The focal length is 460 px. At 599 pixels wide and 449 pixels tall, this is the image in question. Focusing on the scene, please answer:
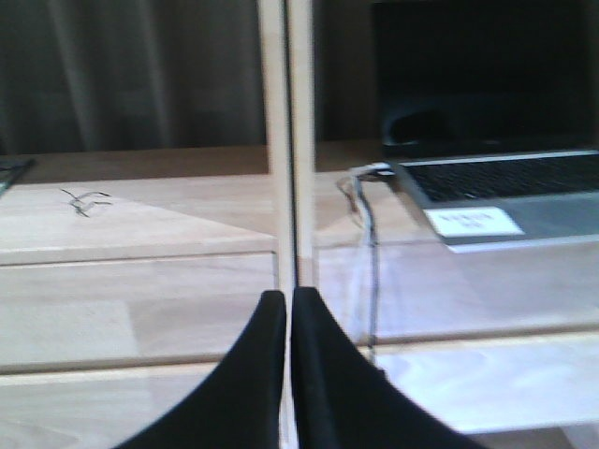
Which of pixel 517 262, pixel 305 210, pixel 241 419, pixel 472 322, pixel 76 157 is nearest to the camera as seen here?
pixel 241 419

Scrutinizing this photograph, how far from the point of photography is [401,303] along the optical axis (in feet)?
1.76

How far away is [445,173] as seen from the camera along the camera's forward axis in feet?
1.93

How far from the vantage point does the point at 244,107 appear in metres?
0.80

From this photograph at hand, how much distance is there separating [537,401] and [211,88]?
0.67 metres

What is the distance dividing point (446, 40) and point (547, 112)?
0.17m

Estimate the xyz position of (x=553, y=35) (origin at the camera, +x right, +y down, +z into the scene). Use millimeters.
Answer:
(374, -242, 659)

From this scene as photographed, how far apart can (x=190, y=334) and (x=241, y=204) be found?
0.16 metres

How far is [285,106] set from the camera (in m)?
0.43

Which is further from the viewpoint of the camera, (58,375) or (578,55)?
(578,55)

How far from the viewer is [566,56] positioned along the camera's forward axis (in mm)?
661

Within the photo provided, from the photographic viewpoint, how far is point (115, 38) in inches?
29.13

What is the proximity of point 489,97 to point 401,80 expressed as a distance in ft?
0.42

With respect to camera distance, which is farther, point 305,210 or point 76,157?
point 76,157

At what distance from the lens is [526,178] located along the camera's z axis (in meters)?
0.57

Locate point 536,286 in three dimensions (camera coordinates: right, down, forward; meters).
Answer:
(0.287, 0.094, 0.542)

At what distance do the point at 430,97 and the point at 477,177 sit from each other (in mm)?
141

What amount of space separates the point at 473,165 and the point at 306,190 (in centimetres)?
26.7

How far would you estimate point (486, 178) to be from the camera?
57.0 cm

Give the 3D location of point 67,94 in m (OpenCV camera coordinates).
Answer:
(-0.371, -0.187, 0.780)

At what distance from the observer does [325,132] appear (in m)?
0.81

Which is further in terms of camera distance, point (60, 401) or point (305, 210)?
point (60, 401)

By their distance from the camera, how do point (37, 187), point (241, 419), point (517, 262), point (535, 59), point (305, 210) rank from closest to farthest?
point (241, 419), point (305, 210), point (517, 262), point (37, 187), point (535, 59)
